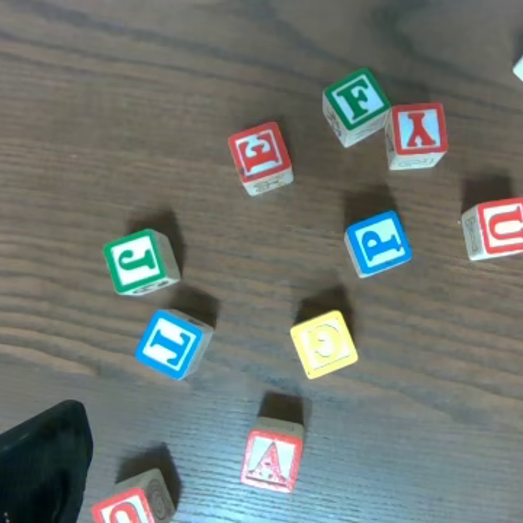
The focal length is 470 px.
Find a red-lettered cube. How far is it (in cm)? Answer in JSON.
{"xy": [256, 144], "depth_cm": 27.2}
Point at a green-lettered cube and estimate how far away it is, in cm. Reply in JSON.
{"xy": [140, 253], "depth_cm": 26.6}
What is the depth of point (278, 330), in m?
0.292
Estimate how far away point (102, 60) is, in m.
0.309
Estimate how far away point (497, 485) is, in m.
0.283
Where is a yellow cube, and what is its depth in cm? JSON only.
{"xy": [320, 334], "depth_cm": 26.2}
